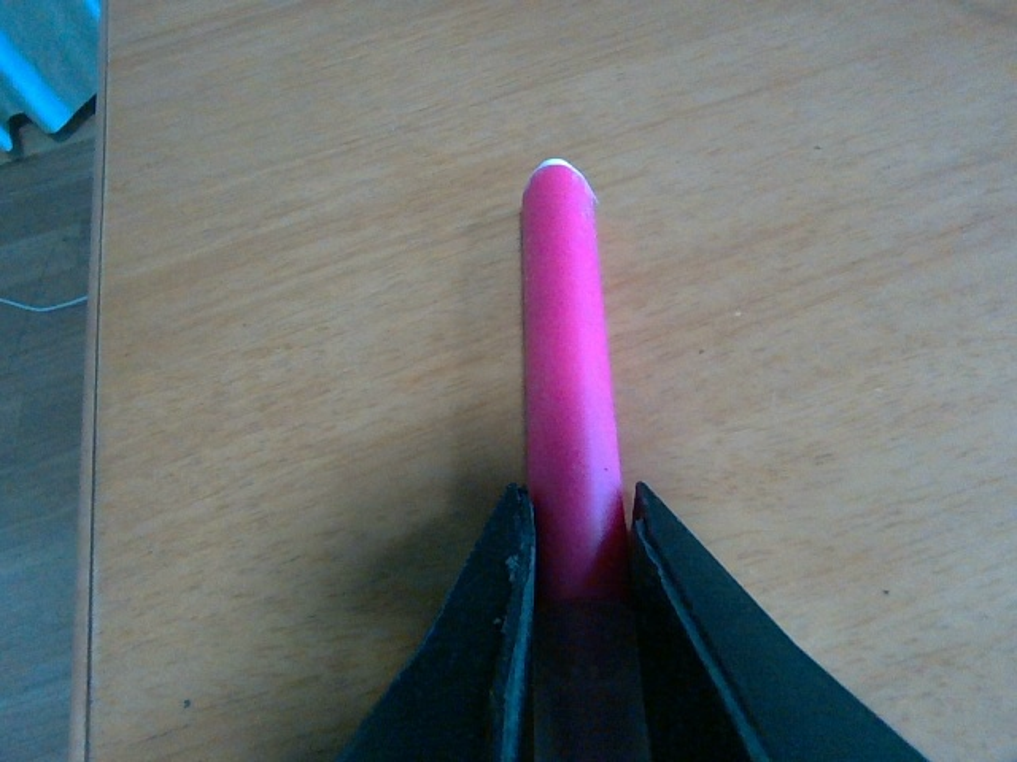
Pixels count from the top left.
grip width for the pink marker seen at (574, 464): 14 mm
